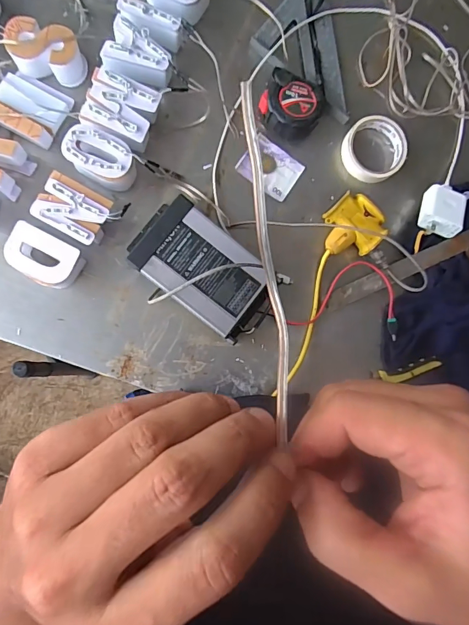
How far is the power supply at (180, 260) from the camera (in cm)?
55.0
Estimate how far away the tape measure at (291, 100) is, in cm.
58.3
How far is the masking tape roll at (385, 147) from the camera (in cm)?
60.4
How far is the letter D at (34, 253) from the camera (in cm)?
52.4
